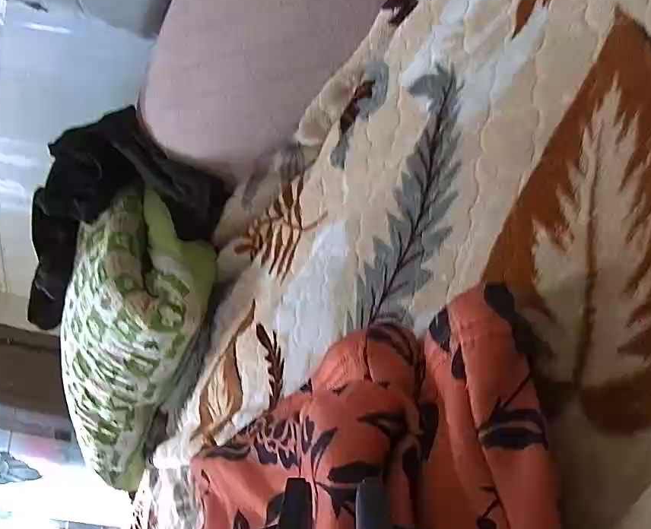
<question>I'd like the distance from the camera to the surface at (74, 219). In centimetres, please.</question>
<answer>62.6</answer>
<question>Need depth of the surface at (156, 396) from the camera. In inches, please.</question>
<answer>22.7</answer>
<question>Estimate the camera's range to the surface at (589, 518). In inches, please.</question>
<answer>4.3</answer>
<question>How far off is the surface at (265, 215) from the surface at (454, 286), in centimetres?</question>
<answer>29.8</answer>
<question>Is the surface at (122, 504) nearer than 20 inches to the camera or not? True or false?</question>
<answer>False</answer>
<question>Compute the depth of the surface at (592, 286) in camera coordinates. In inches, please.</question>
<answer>5.6</answer>
